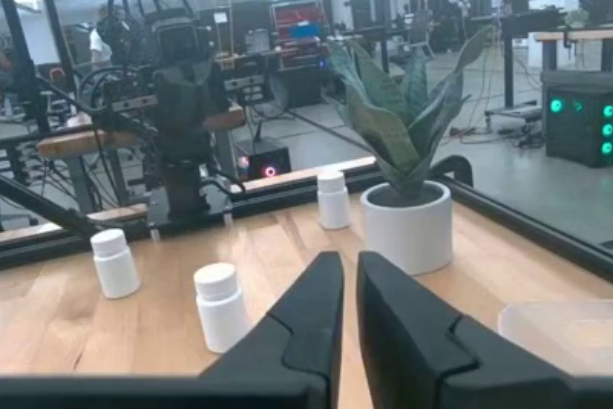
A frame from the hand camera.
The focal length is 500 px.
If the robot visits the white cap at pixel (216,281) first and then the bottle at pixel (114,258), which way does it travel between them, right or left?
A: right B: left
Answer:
B
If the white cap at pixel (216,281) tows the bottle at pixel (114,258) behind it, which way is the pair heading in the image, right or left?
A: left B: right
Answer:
B
